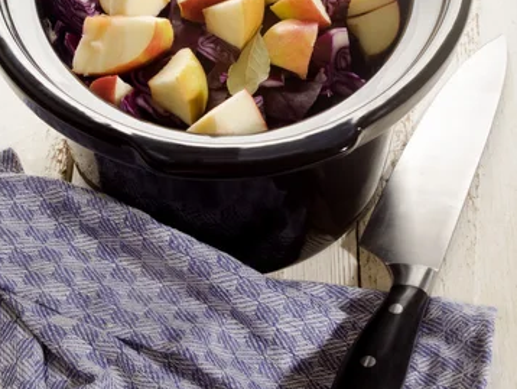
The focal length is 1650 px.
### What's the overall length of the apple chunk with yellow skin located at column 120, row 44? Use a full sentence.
Along its longest axis, the apple chunk with yellow skin located at column 120, row 44 measures 55 millimeters.

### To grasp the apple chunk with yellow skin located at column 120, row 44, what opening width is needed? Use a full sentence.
For the apple chunk with yellow skin located at column 120, row 44, the width is 30 millimeters.

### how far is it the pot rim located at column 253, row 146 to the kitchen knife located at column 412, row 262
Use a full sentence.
A string stretched from the pot rim located at column 253, row 146 to the kitchen knife located at column 412, row 262 would measure 146 millimeters.

